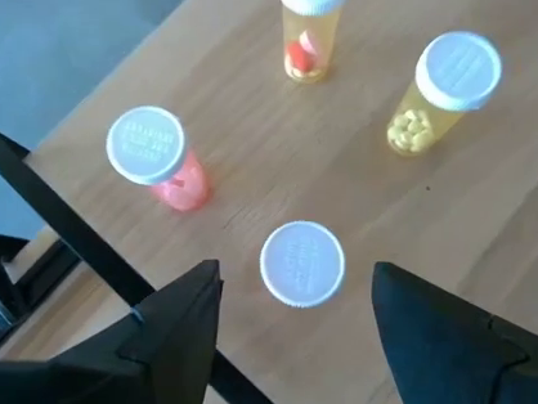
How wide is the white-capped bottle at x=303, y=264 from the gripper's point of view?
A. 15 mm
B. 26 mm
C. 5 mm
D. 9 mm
B
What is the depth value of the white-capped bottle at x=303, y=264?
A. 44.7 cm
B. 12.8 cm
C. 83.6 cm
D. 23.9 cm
B
